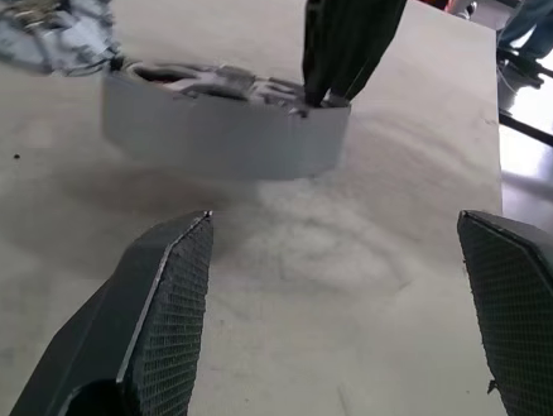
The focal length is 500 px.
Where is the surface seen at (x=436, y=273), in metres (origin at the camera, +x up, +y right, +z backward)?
(-0.030, 0.073, -0.228)

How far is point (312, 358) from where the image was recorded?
0.177 m

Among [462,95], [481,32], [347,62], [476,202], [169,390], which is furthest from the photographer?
[481,32]

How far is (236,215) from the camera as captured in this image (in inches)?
8.74

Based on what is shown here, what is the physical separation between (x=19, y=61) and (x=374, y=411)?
0.154 metres

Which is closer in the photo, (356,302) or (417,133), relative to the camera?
(356,302)

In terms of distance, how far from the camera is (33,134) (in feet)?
0.716

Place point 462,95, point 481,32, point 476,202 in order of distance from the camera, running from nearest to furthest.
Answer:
1. point 476,202
2. point 462,95
3. point 481,32

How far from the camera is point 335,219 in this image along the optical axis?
238 mm

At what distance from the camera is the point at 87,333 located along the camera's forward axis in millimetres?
66

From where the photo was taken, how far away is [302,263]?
0.210 metres

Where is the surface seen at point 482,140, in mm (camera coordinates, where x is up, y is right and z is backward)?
(48, 146, -349)

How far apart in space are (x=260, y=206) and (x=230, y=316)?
0.064 metres

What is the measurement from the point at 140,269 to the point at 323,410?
0.365 feet

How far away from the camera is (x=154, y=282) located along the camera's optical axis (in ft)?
0.235

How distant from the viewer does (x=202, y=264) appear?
3.75 inches

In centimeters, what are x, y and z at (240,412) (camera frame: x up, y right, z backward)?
(-6.2, -1.1, -15.6)

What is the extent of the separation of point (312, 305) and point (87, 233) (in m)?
0.088

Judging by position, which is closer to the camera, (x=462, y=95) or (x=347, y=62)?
(x=347, y=62)

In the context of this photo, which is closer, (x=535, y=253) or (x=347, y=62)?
(x=535, y=253)

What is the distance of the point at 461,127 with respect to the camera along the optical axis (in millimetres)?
355

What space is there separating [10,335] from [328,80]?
5.48 inches
